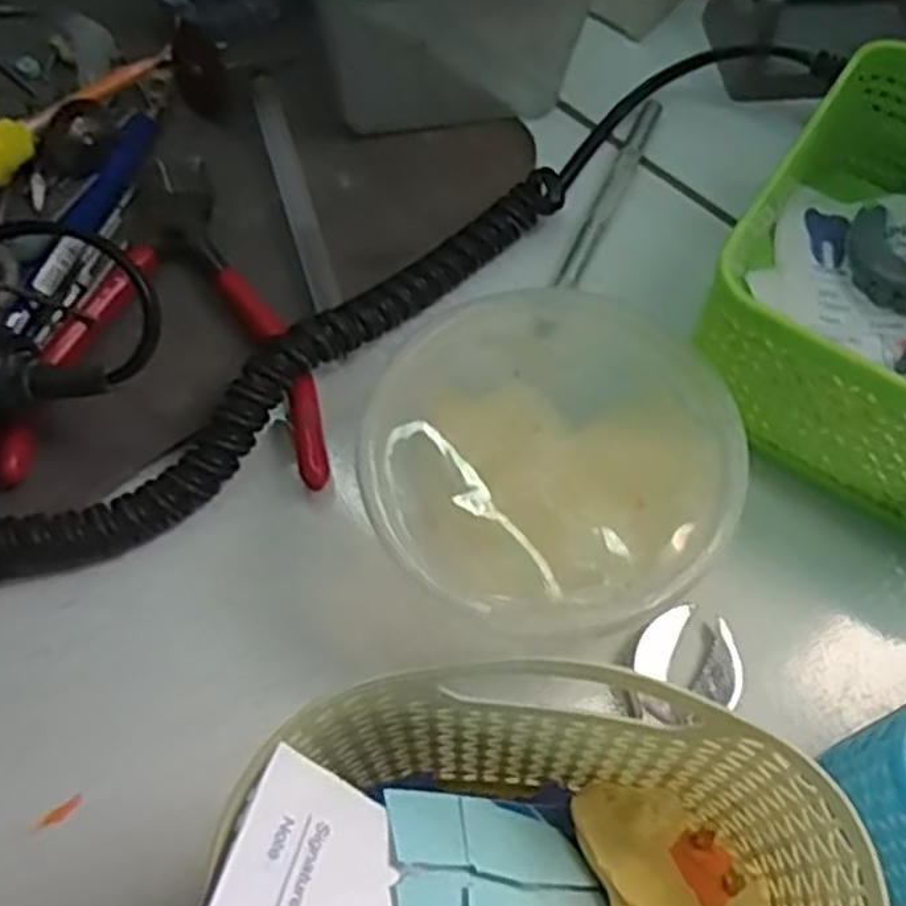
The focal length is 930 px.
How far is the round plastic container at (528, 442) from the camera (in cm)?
27.0
